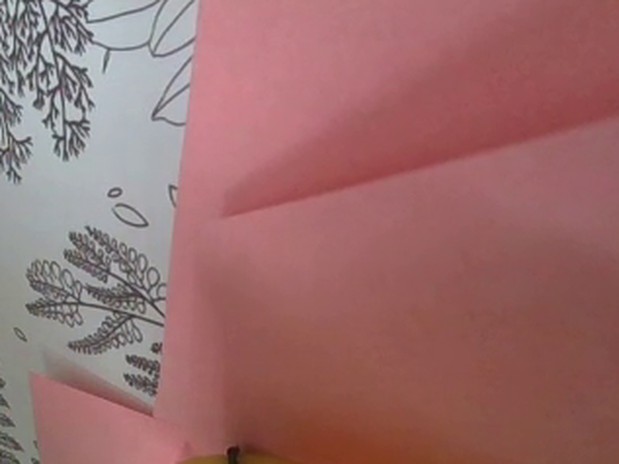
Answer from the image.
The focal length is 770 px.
the paper at <534, 205> depth estimate	6 cm
the point at <360, 43> observed depth	7 cm
the paper at <534, 205> distance from the point at <34, 170>	7 cm
the point at <518, 312> depth estimate	7 cm
the point at <34, 170> camera distance	10 cm
distance from the point at <457, 32> to the point at <190, 449>	6 cm
shallower of the point at <190, 449> and the point at <457, 22>	the point at <457, 22>
the point at <514, 375> depth estimate	7 cm
